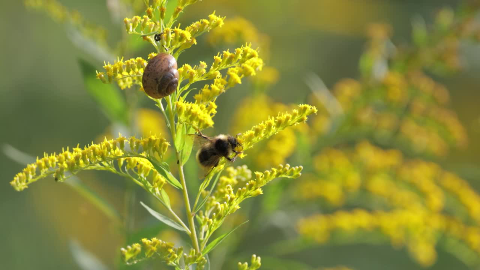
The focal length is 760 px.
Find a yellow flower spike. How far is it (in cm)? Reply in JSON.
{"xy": [92, 159], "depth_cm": 24.2}
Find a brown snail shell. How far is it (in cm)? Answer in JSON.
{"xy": [161, 76], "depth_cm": 22.5}
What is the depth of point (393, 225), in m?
0.418
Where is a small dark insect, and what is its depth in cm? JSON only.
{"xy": [215, 150], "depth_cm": 28.0}
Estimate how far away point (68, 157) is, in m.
0.252
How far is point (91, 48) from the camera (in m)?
0.378
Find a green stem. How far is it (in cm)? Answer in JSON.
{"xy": [182, 179], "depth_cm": 23.7}
